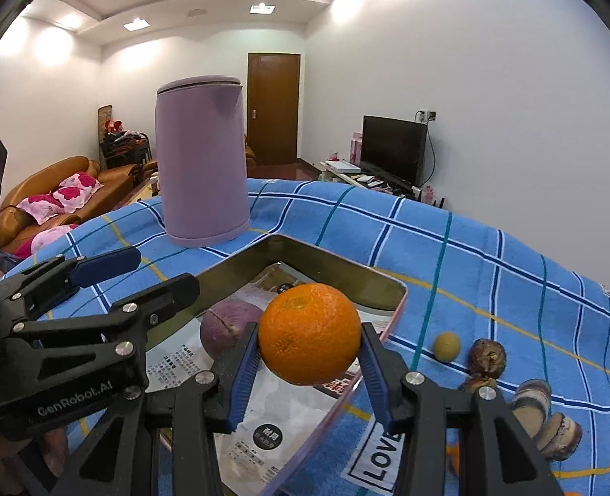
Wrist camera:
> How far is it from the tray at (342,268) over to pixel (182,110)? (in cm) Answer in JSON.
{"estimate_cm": 26.1}
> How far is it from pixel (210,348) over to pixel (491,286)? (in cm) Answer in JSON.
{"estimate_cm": 29.6}
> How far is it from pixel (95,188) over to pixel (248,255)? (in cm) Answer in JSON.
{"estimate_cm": 286.8}
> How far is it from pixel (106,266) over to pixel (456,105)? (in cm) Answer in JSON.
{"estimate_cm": 177.1}
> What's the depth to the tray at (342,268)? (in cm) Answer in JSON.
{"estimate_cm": 23.7}
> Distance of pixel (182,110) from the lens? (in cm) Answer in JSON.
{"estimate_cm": 24.9}
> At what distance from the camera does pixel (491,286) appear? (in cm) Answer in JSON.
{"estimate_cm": 23.9}
